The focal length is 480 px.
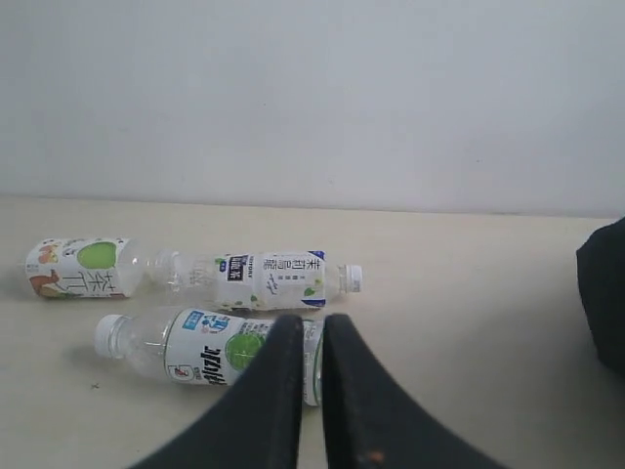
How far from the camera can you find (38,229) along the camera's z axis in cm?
75.0

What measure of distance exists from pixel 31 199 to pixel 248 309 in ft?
1.770

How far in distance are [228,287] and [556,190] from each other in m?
0.484

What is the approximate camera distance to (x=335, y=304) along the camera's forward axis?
547 mm

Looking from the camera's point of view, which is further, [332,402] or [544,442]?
[544,442]

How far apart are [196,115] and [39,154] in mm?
300

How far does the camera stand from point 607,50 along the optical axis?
591 millimetres

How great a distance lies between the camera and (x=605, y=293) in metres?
0.376

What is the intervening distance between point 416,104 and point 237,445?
645mm

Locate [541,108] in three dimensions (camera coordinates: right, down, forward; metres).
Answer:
(0.303, -0.141, 0.638)

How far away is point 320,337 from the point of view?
0.408 metres

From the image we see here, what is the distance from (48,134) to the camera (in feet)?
2.608

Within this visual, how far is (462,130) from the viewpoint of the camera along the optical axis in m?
0.670

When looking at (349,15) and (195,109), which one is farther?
(195,109)

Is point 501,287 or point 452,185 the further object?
point 452,185

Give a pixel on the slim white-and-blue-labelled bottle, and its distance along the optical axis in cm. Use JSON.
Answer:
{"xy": [269, 277], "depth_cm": 51.7}

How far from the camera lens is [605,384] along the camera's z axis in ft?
1.408

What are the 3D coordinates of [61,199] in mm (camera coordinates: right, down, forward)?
(-434, -29, 843)
